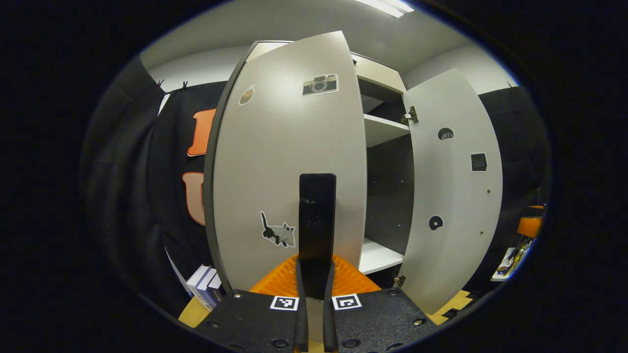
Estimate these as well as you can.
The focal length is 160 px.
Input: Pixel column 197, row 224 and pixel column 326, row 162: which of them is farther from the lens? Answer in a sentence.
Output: Of pixel column 197, row 224 and pixel column 326, row 162, the camera is farther from pixel column 197, row 224.
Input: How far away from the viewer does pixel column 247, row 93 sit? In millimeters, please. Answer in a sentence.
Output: Pixel column 247, row 93 lies at roughly 158 millimetres from the camera.
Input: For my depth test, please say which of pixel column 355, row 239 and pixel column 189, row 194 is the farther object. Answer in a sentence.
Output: For pixel column 355, row 239 versus pixel column 189, row 194, the deeper object is pixel column 189, row 194.
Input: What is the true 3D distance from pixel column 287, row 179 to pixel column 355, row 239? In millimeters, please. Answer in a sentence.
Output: In the real scene, pixel column 287, row 179 and pixel column 355, row 239 are separated by 86 millimetres, point to point.
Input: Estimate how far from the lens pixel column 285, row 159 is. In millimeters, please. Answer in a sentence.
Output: Measured from the camera, pixel column 285, row 159 is 143 millimetres away.
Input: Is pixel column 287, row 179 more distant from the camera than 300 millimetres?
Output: No
